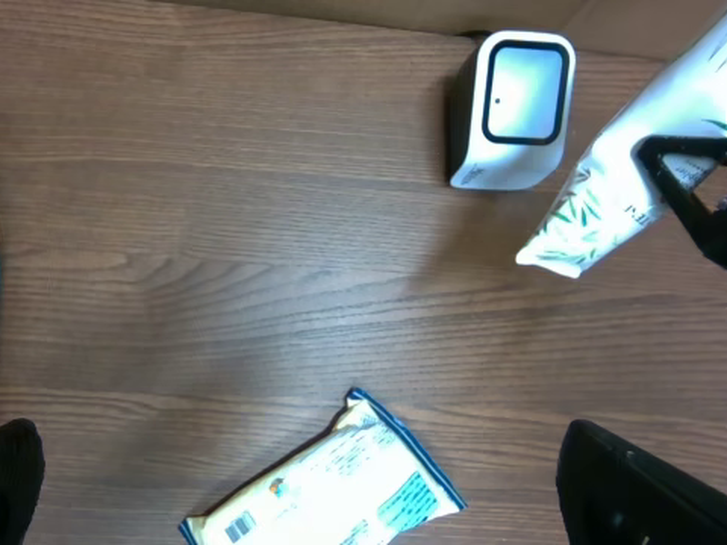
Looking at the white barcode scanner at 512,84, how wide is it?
about 10.0 cm
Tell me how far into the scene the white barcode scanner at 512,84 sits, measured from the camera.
about 41.6 cm
